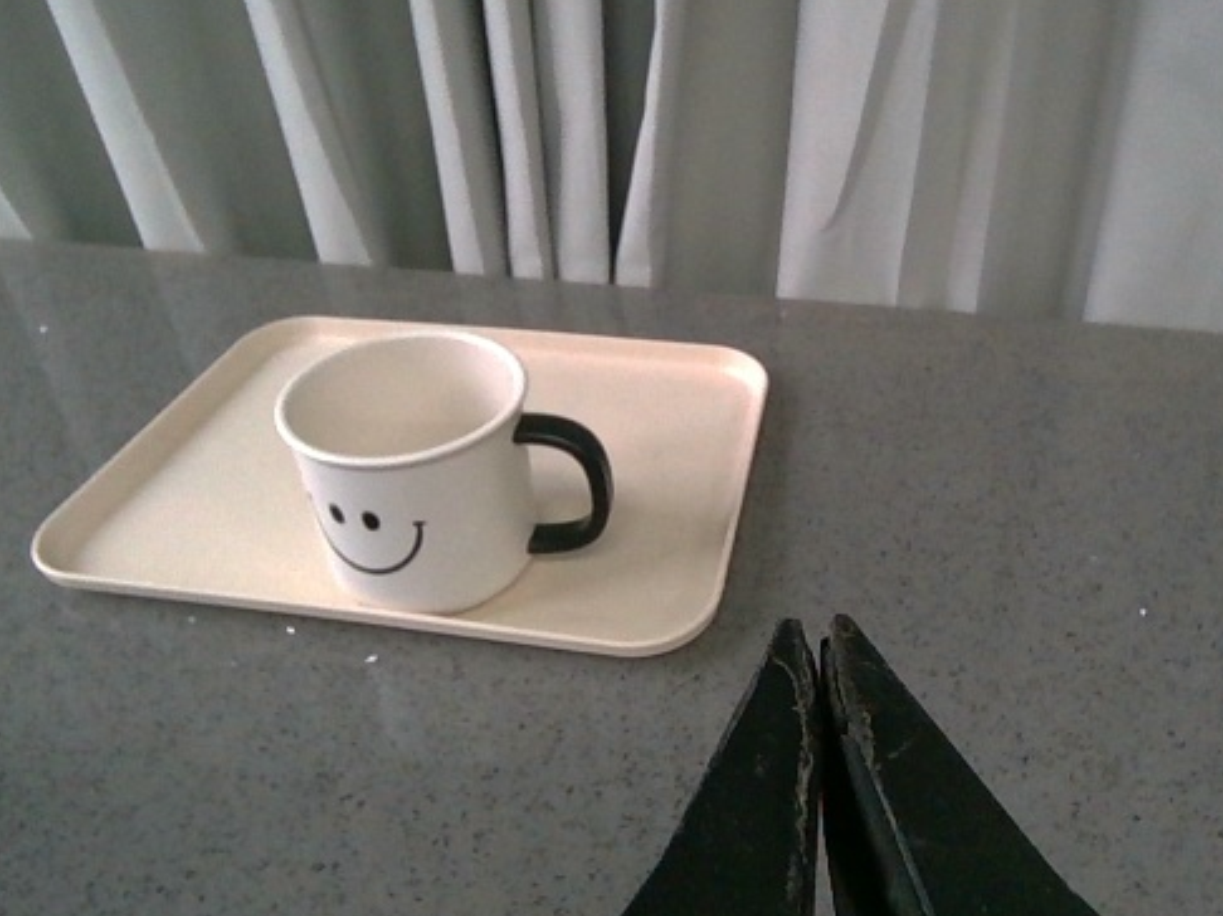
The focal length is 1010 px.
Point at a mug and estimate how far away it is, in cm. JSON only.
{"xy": [408, 429], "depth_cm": 44.0}
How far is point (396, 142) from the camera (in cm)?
65.3
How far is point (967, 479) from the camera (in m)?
0.485
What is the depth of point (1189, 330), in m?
0.604
